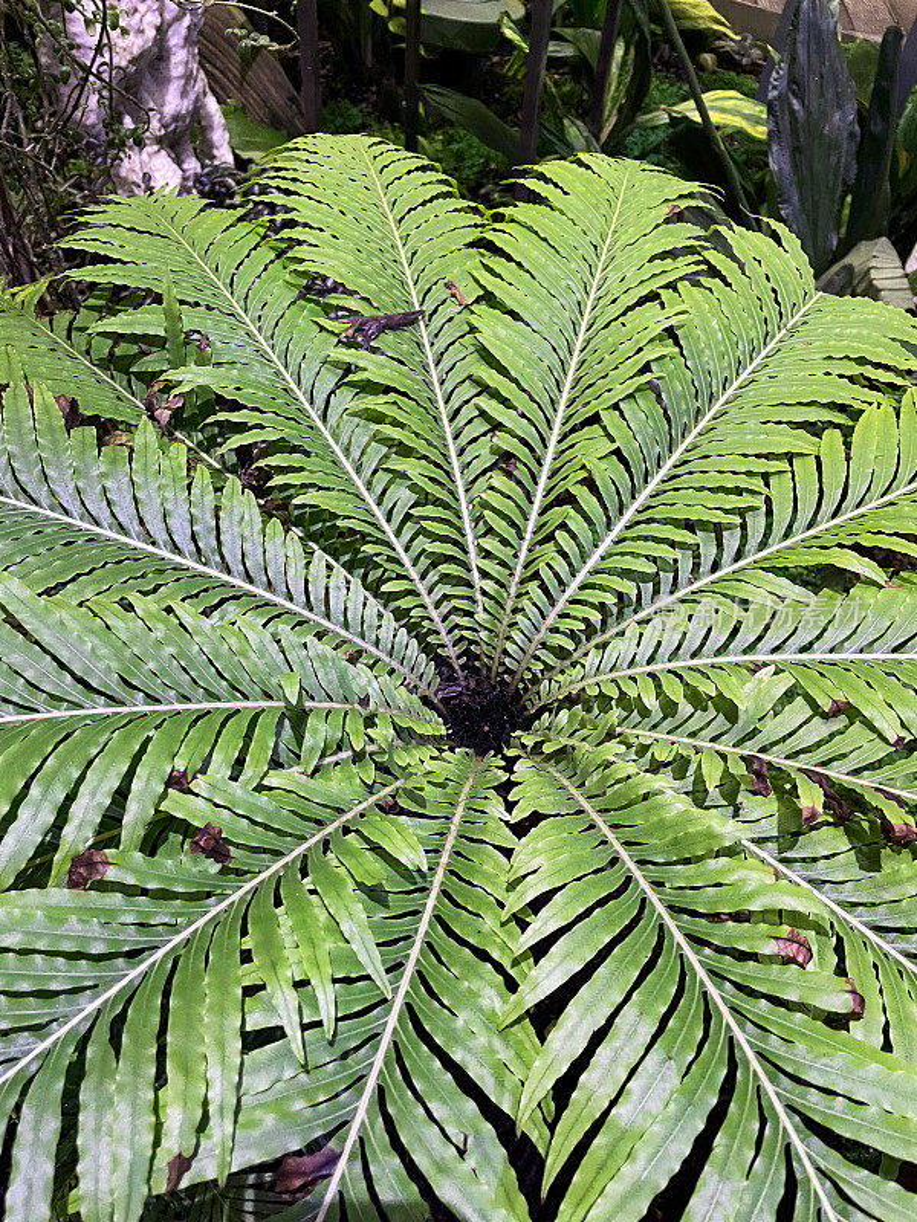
* **less depth (the frond midrib at (555, 442) vs point (500, 1037)):** point (500, 1037)
* **the withered leaf fragment at (378, 326) z distance from camera:** 39.7 inches
* **depth of point (51, 530):** 34.5 inches
* **range to point (717, 474):** 38.1 inches
* **est. distance point (51, 530) to the withered leaf fragment at (378, 326):** 13.1 inches
* **point (436, 294) camera depth:** 41.9 inches
* **point (436, 294)–the frond midrib at (555, 442) distance:** 7.2 inches
